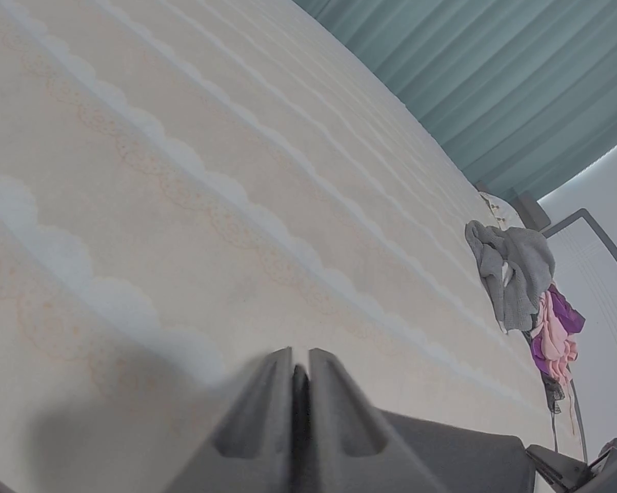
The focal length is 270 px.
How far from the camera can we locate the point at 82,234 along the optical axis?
0.077 meters

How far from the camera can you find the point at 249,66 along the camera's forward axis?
0.222 metres

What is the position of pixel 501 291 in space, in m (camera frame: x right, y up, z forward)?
(0.295, -0.075, 0.357)

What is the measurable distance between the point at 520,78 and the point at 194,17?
5.218 ft

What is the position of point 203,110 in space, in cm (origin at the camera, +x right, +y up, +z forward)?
(-6.7, 8.5, 15.0)

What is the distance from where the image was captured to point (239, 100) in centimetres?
18.1

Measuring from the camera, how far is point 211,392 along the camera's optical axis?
85 mm

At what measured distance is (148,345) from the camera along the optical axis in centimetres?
7.9

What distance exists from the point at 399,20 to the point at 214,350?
1.553 meters

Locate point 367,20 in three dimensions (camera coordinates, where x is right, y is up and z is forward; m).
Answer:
(0.309, 1.133, 1.055)

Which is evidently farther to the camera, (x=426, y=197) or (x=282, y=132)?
(x=426, y=197)

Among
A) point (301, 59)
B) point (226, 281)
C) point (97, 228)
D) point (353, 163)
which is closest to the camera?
point (97, 228)

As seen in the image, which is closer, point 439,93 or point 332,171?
point 332,171

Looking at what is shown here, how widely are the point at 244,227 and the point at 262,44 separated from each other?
0.942 feet

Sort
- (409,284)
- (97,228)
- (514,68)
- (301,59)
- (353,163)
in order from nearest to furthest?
1. (97,228)
2. (409,284)
3. (353,163)
4. (301,59)
5. (514,68)

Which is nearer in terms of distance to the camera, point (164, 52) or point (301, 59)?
point (164, 52)

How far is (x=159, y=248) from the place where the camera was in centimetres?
9.7

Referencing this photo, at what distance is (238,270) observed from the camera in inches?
4.59

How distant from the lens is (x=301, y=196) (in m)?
0.175

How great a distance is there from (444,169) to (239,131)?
71.9 centimetres

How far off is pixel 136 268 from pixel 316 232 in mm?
105

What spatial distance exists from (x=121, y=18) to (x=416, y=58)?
1.443 m

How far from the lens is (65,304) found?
0.066 m
